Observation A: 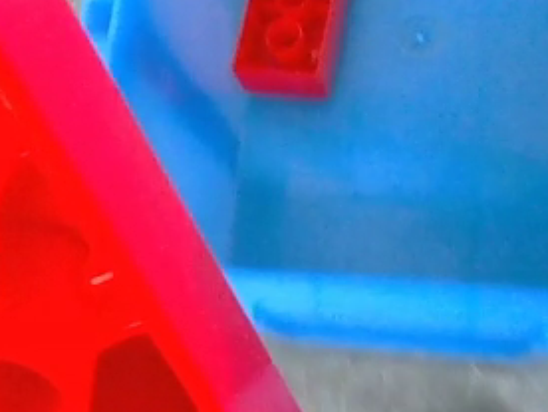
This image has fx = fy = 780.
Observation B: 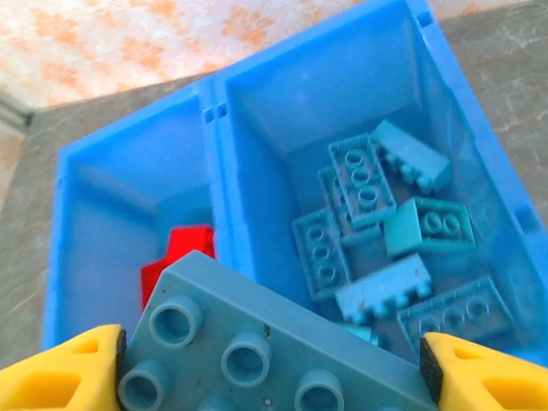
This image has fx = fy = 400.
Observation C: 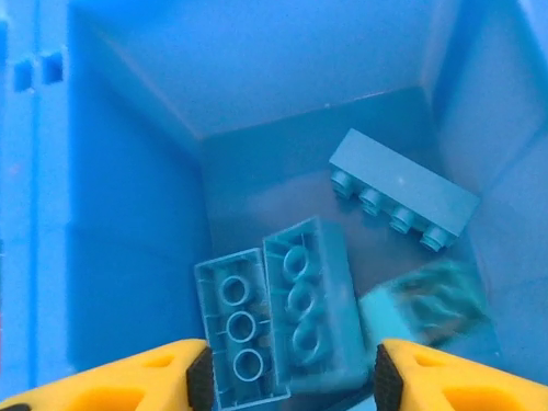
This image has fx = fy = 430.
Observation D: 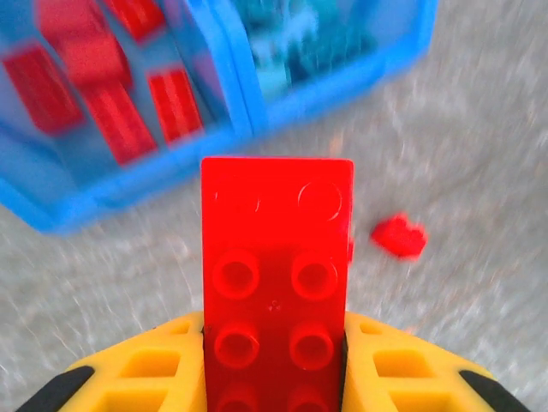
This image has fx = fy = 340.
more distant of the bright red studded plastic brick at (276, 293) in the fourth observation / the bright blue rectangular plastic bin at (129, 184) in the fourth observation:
the bright blue rectangular plastic bin
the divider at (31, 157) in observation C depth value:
12.8 centimeters
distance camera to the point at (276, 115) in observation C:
22.6 centimeters
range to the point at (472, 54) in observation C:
14.9 centimeters
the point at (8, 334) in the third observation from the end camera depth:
44.8 centimeters
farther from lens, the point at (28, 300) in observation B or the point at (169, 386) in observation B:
the point at (28, 300) in observation B
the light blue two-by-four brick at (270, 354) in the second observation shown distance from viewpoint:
7.6 centimeters
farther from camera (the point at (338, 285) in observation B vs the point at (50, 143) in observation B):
the point at (50, 143) in observation B
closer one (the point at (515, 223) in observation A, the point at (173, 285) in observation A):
the point at (173, 285) in observation A
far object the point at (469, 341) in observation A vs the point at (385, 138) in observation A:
the point at (385, 138) in observation A
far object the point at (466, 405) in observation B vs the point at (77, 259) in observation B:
the point at (77, 259) in observation B
